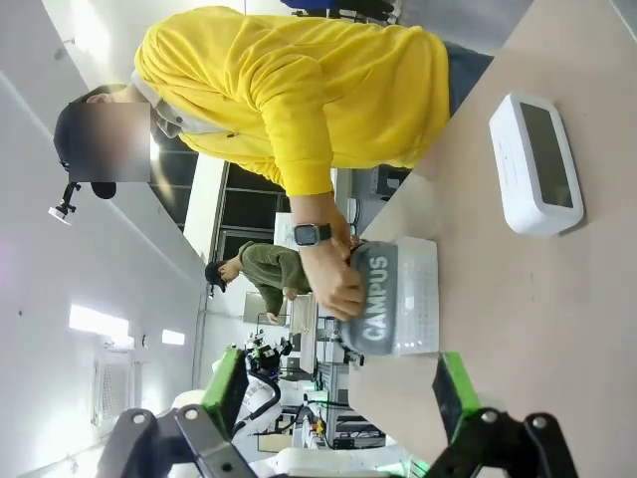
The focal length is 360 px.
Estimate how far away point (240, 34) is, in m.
0.551
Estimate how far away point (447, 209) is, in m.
0.577
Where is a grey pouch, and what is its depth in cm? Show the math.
Pixel: (368, 334)
Endpoints: (364, 354), (375, 242)
Span in pixels = √((375 − 364)² + (354 − 242)²) = 113 px
Actual span ≈ 20.1 cm
Distance = focal length × actual span ÷ span in pixels = 360 × 20.1 ÷ 113 = 64.0 cm
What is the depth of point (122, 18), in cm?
262.1
